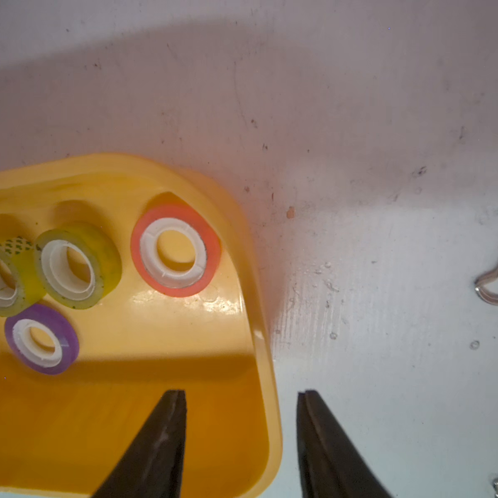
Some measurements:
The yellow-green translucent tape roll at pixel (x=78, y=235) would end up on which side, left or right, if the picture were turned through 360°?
Left
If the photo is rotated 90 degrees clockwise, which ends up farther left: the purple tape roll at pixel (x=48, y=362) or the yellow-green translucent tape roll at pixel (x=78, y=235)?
The purple tape roll
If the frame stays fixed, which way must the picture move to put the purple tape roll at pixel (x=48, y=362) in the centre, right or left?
Right
